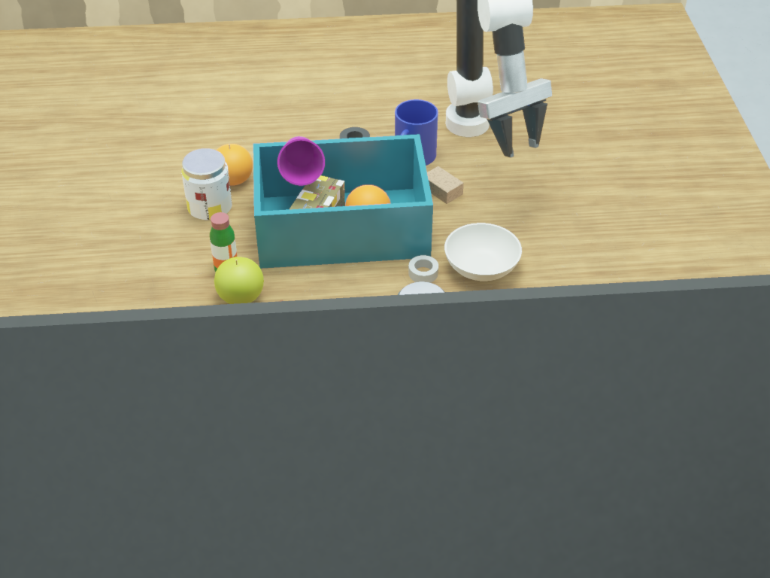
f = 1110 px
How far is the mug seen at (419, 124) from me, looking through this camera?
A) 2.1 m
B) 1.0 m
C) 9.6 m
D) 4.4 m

A) 2.1 m

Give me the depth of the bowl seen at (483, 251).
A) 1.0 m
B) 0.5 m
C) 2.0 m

C) 2.0 m

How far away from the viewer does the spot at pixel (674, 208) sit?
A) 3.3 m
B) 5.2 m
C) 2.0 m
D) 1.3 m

C) 2.0 m

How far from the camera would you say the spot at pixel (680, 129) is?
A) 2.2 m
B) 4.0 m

A) 2.2 m

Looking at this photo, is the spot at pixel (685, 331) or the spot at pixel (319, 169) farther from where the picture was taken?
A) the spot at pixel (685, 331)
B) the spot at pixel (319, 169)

B) the spot at pixel (319, 169)

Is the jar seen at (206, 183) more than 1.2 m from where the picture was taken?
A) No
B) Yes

B) Yes

